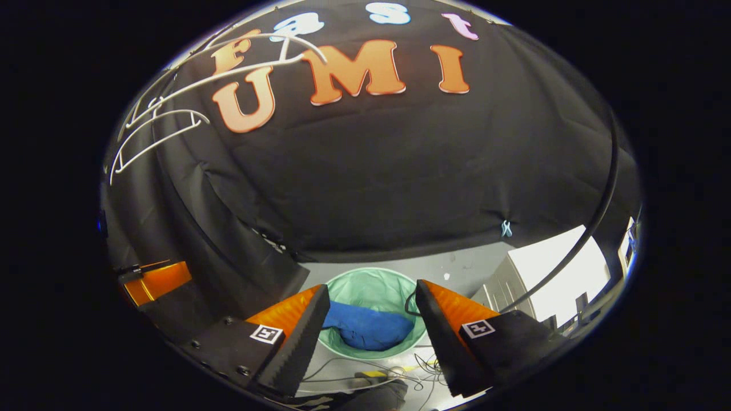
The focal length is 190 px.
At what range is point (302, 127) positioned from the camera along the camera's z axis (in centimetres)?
61.5

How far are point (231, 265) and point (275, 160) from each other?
676 millimetres

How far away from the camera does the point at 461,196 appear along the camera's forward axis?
2.994ft

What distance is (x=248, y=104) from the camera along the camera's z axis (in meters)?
0.491

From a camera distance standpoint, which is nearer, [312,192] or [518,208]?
[312,192]

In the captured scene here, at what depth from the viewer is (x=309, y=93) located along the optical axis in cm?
51.9

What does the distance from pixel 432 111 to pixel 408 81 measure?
0.566 feet

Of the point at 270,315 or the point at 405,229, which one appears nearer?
the point at 270,315

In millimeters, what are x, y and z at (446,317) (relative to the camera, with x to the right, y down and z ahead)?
(50, 77, 87)

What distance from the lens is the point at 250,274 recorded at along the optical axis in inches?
33.32

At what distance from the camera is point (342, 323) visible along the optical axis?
0.509 metres

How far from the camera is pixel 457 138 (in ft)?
2.251

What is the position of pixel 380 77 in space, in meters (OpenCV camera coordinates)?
(0.047, -0.556, 0.503)

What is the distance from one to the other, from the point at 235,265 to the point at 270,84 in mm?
1009

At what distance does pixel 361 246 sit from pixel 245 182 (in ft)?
2.669

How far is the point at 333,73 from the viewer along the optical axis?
0.475 m

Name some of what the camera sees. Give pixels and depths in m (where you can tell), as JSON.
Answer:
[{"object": "round green laundry hamper", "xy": [371, 286], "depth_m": 0.696}, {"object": "blue garment", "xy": [365, 328], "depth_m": 0.559}, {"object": "bare white hanger", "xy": [165, 128]}]

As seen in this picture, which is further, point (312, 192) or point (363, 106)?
point (312, 192)
